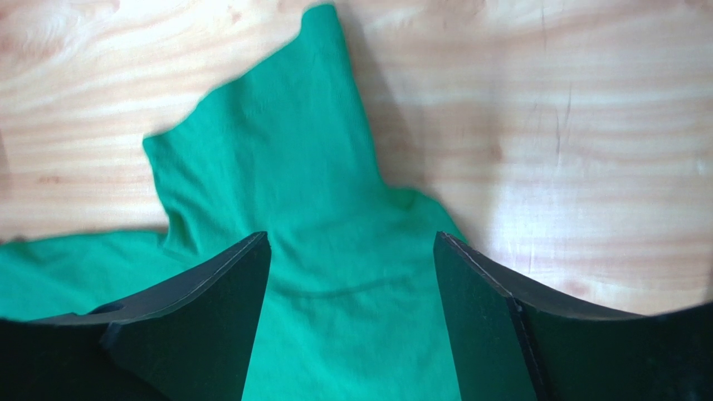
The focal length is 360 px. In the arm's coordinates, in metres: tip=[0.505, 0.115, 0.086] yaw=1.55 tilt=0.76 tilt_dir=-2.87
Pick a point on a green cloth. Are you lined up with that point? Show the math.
Green cloth: at (263, 165)
Spot straight below the gripper: (378, 214)
Gap right in the picture ≈ -0.072 m
Gap up in the picture ≈ 0.028 m
Picture right, in the arm's axes = (cos(yaw), sin(yaw)) = (cos(1.55), sin(1.55)) = (0.021, 1.000)
Picture up, in the arm's axes = (-sin(yaw), cos(yaw)) = (-1.000, 0.021)
Move = gap right × picture right + gap up × picture up = -0.072 × (0.021, 1.000) + 0.028 × (-1.000, 0.021) = (-0.030, -0.071) m
Target = tip + move = (0.505, 0.115) + (-0.030, -0.071) = (0.475, 0.044) m
Length of the move = √((-0.030)² + (-0.071)²) = 0.077 m
Lined up (within 0.02 m)? 0.077 ≥ 0.02, so no
